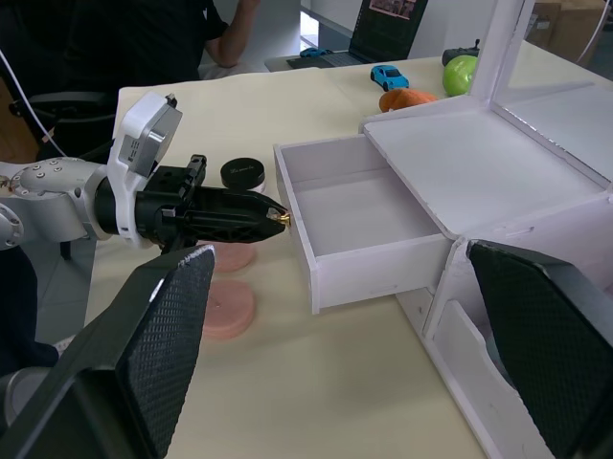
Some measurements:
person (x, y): (144,37)
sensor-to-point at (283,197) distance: 0.305 m
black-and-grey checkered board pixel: black-and-grey checkered board not found
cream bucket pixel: not in frame
